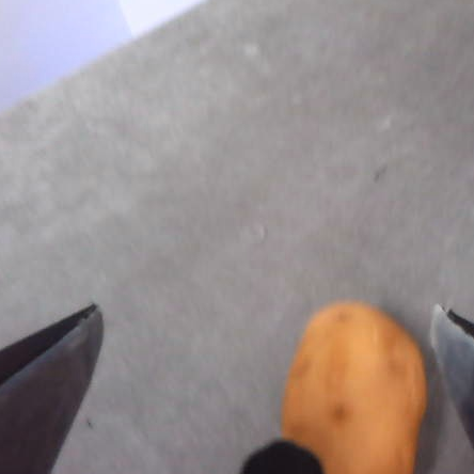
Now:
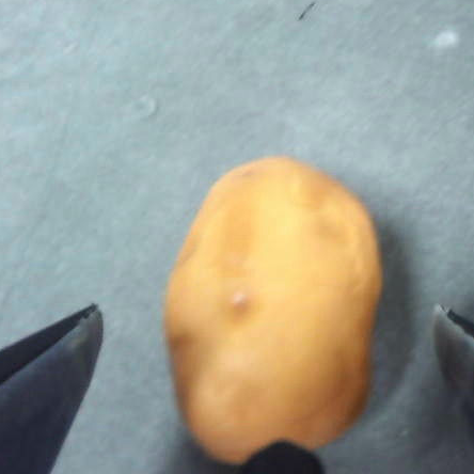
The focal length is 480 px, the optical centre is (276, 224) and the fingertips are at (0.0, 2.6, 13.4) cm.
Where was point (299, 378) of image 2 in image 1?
[373, 463]
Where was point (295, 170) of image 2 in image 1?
[373, 321]
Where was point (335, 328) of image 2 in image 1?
[397, 433]
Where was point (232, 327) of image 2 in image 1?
[334, 424]
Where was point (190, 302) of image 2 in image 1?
[306, 404]
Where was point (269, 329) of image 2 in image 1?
[356, 430]
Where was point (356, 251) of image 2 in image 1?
[412, 383]
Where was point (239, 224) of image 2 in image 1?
[339, 357]
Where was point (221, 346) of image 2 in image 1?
[326, 435]
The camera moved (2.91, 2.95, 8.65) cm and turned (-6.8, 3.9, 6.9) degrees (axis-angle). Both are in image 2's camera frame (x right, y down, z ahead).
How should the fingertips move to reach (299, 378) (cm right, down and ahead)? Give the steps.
Match in image 1: (373, 463)
Lens distortion: small
With the camera's turn undone = (373, 463) rotated by (6.8, -3.9, -6.9) degrees = (359, 383)
Shift in x = 359 − 299 = 60 px
Pixels from centre = 359 − 276 = 83 px
Depth = (focal length × move right − pixels from centre × move ahead) / shift = (480 × 2.91 − 83 × 8.65) / 60 = (1396.8 − 717.95) / 60 = 678.85 / 60 = 11.3 cm
Right of the camera = (x − centre x) × depth / focal length = (299 − 276) × 11.3 / 480 = 0.5 cm
Down from the camera = (y − centre y) × depth / focal length = (378 − 224) × 11.3 / 480 = 3.6 cm
From the fingertips = (right, down, depth) − fingertips = (0.5, 3.6, 11.3) − (0.0, 2.6, 13.4) = (0.5, 1.0, -2.1) cm
Would the fingertips close on that exact spot? yes
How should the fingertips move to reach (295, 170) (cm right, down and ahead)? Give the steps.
Match in image 1: (373, 321)
Lens distortion: small
With the camera's turn undone = (373, 321) rotated by (6.8, -3.9, -6.9) degrees = (345, 252)
Shift in y = 252 − 170 = 82 px
Pixels from centre = 252 − 224 = 28 px
Depth = (focal length × move down − pixels from centre × move ahead) / shift = (480 × 2.95 − 28 × 8.65) / 82 = (1416 − 242.2) / 82 = 1173.8 / 82 = 14.3 cm
Right of the camera = (x − centre x) × depth / focal length = (295 − 276) × 14.3 / 480 = 0.6 cm
Down from the camera = (y − centre y) × depth / focal length = (170 − 224) × 14.3 / 480 = -1.6 cm
From the fingertips = (right, down, depth) − fingertips = (0.6, -1.6, 14.3) − (0.0, 2.6, 13.4) = (0.6, -4.2, 0.9) cm
Would the fingertips close on that exact spot? no
